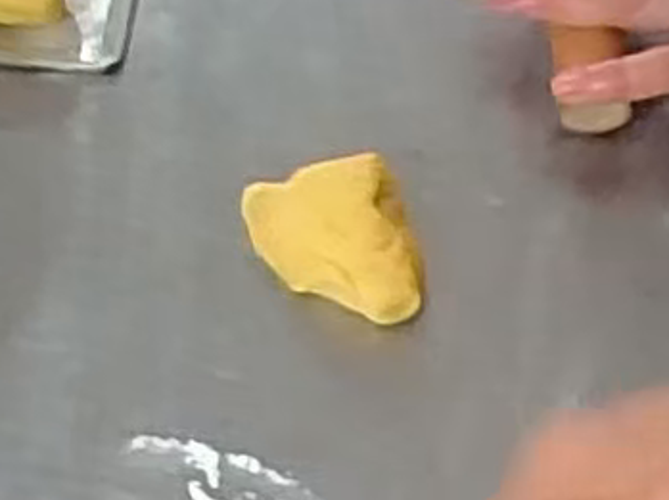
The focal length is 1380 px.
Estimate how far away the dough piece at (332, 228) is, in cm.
48.0
